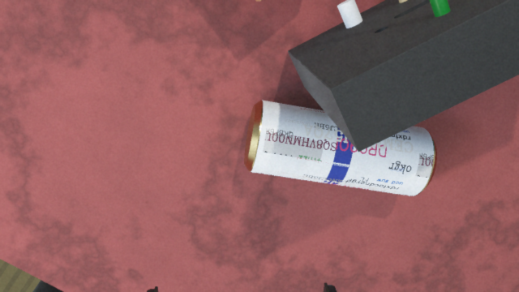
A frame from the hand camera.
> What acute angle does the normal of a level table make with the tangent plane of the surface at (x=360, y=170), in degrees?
79
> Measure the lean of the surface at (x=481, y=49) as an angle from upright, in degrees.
90
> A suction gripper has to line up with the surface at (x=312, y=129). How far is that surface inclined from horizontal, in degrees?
41
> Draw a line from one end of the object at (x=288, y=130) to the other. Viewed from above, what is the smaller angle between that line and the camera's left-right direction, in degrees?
11
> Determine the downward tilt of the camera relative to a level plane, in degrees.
71
